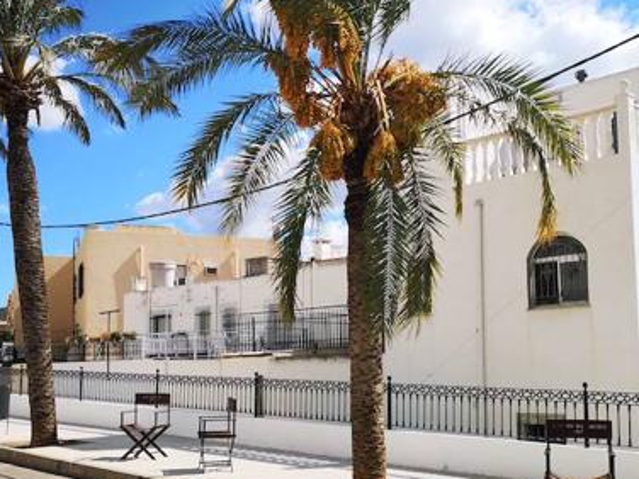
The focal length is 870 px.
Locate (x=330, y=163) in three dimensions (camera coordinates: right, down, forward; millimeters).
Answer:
(128, -845, 9732)

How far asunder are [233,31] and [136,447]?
25.4 ft

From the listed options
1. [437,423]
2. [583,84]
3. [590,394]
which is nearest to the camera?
[590,394]

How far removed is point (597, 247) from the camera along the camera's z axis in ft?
44.0

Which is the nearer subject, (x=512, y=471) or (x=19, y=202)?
(x=512, y=471)

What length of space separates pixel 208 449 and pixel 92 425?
19.2 feet

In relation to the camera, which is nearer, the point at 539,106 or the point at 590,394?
the point at 539,106

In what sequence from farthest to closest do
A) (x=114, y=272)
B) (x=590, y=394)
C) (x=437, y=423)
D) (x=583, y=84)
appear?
1. (x=114, y=272)
2. (x=583, y=84)
3. (x=437, y=423)
4. (x=590, y=394)

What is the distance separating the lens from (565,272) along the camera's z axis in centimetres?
1405

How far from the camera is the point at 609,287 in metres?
13.2

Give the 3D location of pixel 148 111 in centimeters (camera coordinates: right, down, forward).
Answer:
(-217, -163, 1127)

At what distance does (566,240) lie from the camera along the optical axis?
14016 mm

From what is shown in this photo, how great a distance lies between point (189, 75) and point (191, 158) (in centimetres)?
101

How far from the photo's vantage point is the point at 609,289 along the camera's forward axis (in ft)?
43.2

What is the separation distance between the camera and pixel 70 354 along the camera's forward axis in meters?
34.2

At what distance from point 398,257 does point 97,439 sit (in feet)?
31.1

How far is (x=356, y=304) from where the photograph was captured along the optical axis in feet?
32.7

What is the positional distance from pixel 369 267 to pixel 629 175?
17.9 feet

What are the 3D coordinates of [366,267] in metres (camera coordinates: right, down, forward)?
(0.53, 0.32, 9.82)

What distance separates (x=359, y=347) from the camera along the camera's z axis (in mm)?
9889

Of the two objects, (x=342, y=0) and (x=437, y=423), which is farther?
(x=437, y=423)

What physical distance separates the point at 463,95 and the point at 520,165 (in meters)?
4.53

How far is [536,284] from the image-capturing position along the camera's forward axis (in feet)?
47.5
